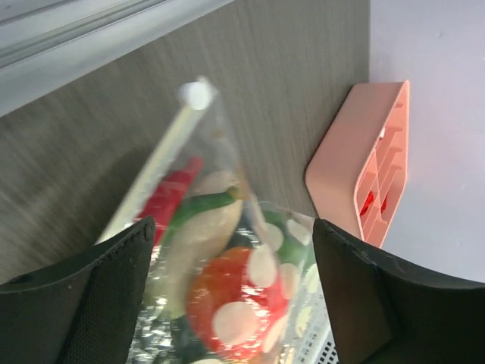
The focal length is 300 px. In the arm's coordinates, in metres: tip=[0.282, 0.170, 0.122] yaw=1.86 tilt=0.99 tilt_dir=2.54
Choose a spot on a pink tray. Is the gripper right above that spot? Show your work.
Pink tray: pixel (356, 177)
Spot straight below the gripper: (158, 191)
Gap right in the picture ~ 0.279 m
Gap up in the picture ~ -0.052 m, ignoring height (the point only appears above the landing spot because of the viewpoint)
Picture right, in the arm's axes = (cos(yaw), sin(yaw)) = (cos(1.86), sin(1.86)) = (-0.285, 0.958)
Picture up, in the arm's axes = (-sin(yaw), cos(yaw)) = (-0.958, -0.285)
Move = gap right * picture right + gap up * picture up = 0.279 * (-0.285, 0.958) + (-0.052) * (-0.958, -0.285) = (-0.030, 0.282) m
Goal = tip + move = (0.282, 0.170) + (-0.030, 0.282) = (0.252, 0.452) m
Length of the move = sqrt((-0.030)**2 + 0.282**2) = 0.284 m
Lined up (within 0.02 m)? 0.284 >= 0.02, so no
